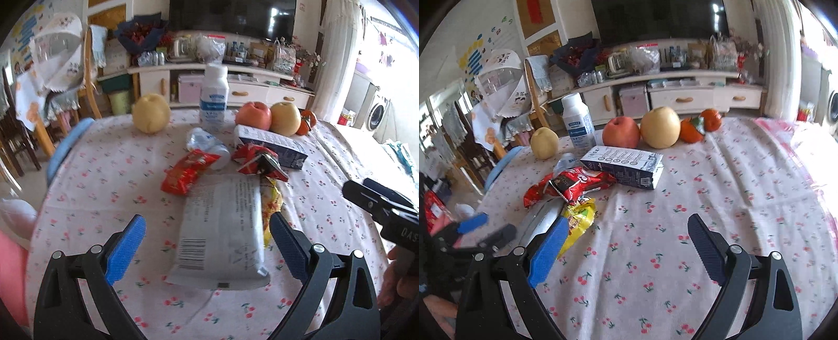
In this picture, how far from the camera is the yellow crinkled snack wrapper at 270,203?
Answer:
I'd say 16.9 centimeters.
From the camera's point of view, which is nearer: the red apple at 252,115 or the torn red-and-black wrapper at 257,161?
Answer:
the torn red-and-black wrapper
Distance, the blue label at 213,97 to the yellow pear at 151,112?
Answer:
approx 11.7 centimeters
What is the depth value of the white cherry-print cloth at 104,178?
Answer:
It's 21.8 centimeters away.
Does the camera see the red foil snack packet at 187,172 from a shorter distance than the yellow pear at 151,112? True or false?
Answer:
True
